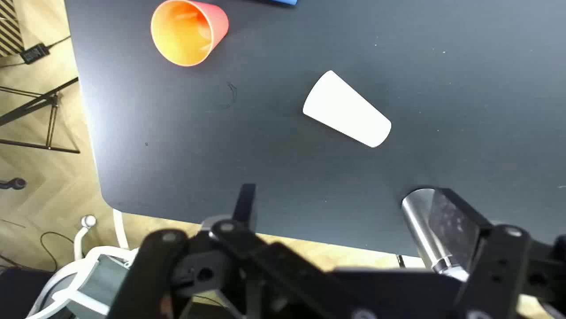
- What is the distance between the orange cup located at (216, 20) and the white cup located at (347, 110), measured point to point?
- 11.0 inches.
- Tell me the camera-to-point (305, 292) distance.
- 3.1 inches.
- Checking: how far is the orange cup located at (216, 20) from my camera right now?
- 20.1 inches.
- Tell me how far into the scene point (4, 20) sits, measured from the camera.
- 51.2 inches.
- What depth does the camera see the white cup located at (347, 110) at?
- 24.3 inches.
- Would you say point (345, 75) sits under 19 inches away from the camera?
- No.
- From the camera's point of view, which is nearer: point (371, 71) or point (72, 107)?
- Point (371, 71).
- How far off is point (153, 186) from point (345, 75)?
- 20.2 inches.
